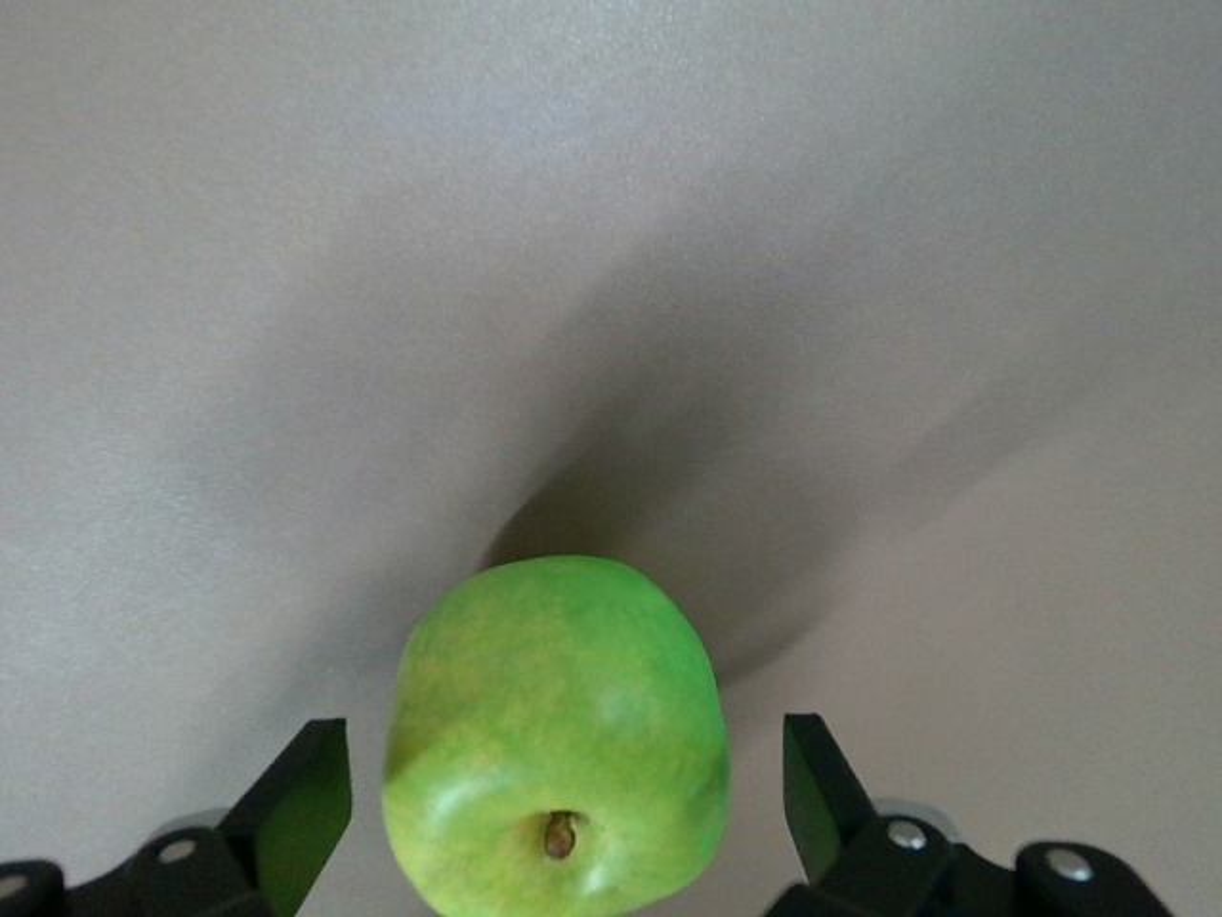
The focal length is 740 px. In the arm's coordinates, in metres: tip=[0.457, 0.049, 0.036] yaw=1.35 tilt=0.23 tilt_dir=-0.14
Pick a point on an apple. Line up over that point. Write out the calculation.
Apple: pixel (558, 774)
Where the gripper would land: (566, 730)
Error right in the picture ≈ -0.001 m
Error up in the picture ≈ 0.005 m, ignoring height (the point only appears below the landing spot because of the viewpoint)
Picture right, in the arm's axes = (cos(yaw), sin(yaw)) = (cos(1.35), sin(1.35)) = (0.219, 0.976)
Picture up, in the arm's axes = (-sin(yaw), cos(yaw)) = (-0.976, 0.219)
Move = error right * picture right + error up * picture up = -0.001 * (0.219, 0.976) + 0.005 * (-0.976, 0.219) = (-0.005, 0.000) m
New position = tip + move = (0.457, 0.049) + (-0.005, 0.000) = (0.452, 0.049) m
Distance to move = sqrt((-0.005)^2 + 0.000^2) = 0.005 m
Lined up already (within 0.02 m)? 0.005 < 0.02, so yes
